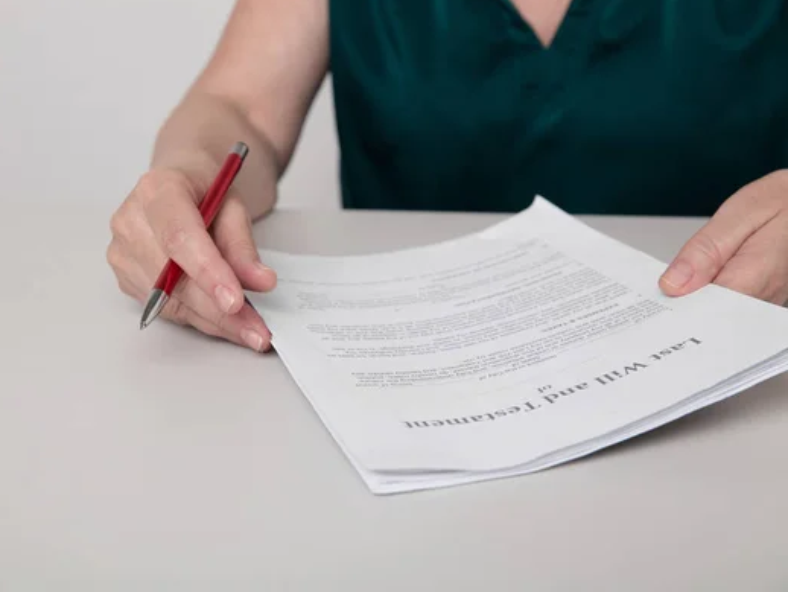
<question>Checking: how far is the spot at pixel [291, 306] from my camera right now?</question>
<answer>~90 cm</answer>
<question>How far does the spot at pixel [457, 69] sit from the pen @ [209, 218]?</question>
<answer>~38 cm</answer>
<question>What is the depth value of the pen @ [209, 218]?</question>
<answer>~91 cm</answer>
